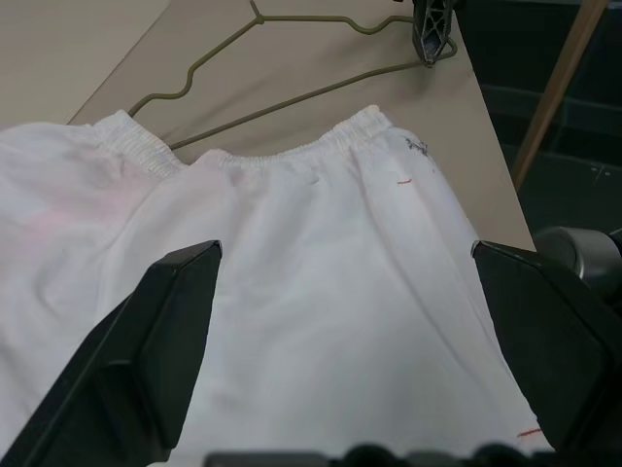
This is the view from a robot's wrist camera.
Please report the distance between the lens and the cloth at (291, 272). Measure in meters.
Roughly 0.217m.
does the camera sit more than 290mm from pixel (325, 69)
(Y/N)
Y
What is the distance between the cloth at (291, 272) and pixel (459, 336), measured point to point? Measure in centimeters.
9.3cm
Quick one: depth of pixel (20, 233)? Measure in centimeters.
Its depth is about 25.6cm.
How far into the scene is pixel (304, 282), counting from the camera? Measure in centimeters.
It's about 21.3cm away.
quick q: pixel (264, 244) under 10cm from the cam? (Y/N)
N
